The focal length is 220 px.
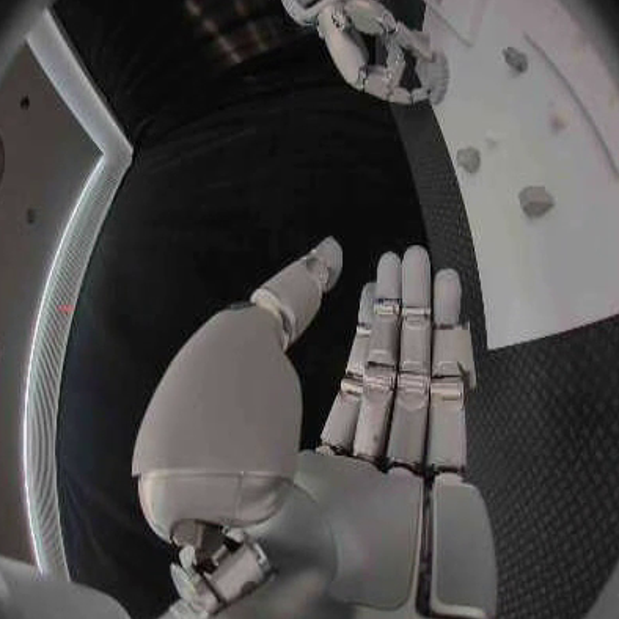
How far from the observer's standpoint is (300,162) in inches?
30.74

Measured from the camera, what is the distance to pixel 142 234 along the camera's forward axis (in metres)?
0.897

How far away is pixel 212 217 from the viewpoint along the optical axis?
2.672 feet

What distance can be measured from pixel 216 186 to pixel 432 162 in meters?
0.896

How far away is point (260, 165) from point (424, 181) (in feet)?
2.395

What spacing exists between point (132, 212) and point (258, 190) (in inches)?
34.56

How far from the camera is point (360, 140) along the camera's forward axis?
0.764 meters

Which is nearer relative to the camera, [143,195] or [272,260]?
[272,260]

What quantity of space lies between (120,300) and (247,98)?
1.167 m

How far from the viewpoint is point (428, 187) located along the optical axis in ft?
1.044

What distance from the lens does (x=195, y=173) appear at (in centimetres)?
94.0

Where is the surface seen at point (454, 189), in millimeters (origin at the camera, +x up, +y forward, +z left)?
(134, 234, -195)

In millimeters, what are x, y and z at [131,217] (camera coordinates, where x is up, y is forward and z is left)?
(459, 969, 1053)

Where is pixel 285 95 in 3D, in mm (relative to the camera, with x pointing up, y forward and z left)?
(921, 930, 128)

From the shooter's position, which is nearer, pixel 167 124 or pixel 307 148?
pixel 307 148

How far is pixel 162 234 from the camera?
85.7 centimetres

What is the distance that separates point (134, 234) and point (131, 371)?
0.617 m

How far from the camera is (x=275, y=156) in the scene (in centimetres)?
82.8

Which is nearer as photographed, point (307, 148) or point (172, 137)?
point (307, 148)

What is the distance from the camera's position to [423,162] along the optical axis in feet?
1.056

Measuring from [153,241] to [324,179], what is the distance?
828 mm
